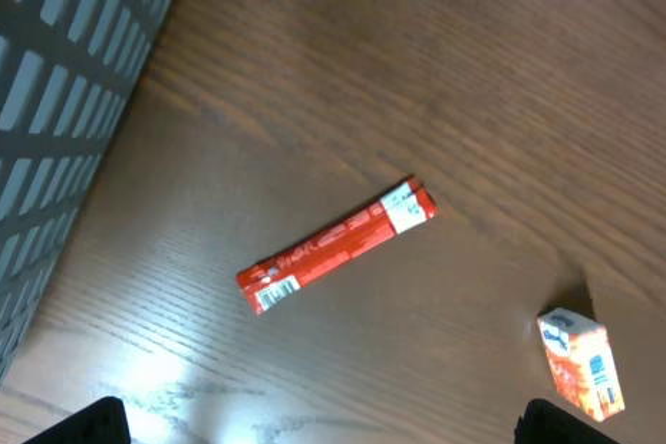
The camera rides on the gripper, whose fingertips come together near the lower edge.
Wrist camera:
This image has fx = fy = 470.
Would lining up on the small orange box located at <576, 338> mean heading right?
Yes.
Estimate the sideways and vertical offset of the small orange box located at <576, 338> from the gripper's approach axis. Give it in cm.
18.9 to the right, 13.0 down
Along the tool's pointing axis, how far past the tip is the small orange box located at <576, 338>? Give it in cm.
20.9
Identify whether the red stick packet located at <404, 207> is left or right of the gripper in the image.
right
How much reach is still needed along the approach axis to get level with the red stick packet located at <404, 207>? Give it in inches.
10.4
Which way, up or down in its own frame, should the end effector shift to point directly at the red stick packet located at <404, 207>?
down
